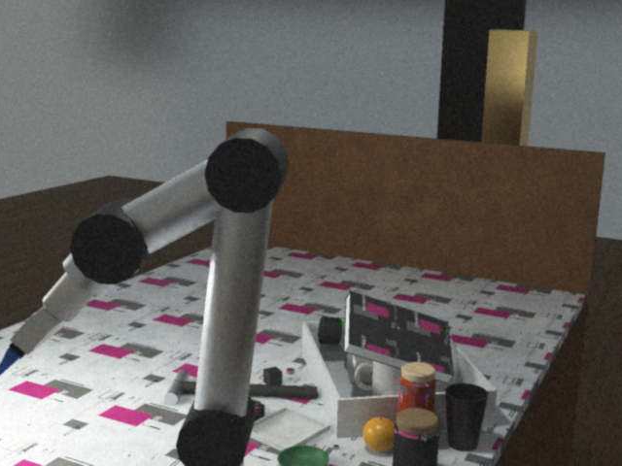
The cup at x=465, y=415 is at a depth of 1.39 m.
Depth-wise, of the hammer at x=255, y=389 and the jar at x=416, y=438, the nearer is the jar.
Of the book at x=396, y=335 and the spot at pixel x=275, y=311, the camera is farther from the spot at pixel x=275, y=311.
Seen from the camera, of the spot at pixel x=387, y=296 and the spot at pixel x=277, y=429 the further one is the spot at pixel x=387, y=296.
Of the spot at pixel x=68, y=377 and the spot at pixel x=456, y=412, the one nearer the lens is the spot at pixel x=456, y=412.
